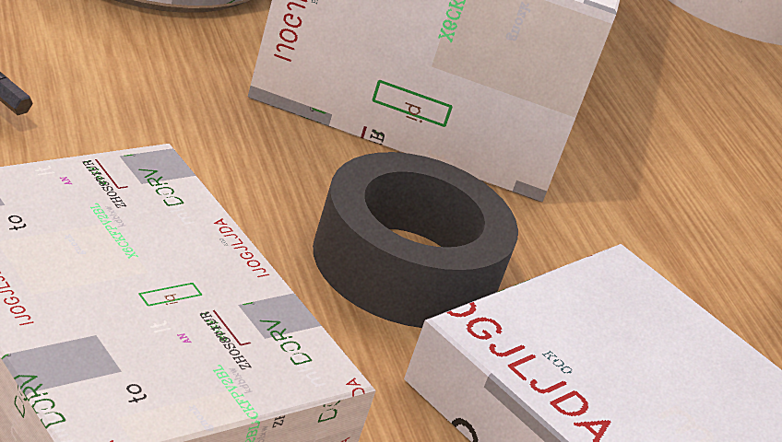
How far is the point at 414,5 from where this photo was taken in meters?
0.44

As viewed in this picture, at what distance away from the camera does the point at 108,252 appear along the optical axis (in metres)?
0.35

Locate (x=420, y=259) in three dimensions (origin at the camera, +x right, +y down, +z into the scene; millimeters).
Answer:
(7, 9, 393)

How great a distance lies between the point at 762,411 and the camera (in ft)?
1.24

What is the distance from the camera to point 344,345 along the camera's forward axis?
388 millimetres

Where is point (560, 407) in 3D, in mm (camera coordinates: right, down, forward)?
(38, 42, 359)

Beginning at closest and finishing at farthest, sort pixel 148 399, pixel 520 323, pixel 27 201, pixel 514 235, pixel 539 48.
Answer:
pixel 148 399 < pixel 27 201 < pixel 520 323 < pixel 514 235 < pixel 539 48

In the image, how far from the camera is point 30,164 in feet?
1.20

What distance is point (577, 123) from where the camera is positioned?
1.671 feet

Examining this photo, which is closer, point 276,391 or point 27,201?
point 276,391

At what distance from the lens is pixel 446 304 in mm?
399

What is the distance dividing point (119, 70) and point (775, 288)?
198 mm

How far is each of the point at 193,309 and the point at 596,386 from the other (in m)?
0.10

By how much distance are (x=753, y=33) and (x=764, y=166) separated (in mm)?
94

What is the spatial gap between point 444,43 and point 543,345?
107mm

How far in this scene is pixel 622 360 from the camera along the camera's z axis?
379 millimetres

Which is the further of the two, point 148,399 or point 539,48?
point 539,48

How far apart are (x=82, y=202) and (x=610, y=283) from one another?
13.3 cm

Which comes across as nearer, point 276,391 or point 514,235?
point 276,391

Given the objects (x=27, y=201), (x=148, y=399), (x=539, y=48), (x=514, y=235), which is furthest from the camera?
(x=539, y=48)

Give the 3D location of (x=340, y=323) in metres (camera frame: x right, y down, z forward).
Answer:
(-0.012, 0.025, 0.395)

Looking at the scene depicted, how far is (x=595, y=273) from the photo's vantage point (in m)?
0.41

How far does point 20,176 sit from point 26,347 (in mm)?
58
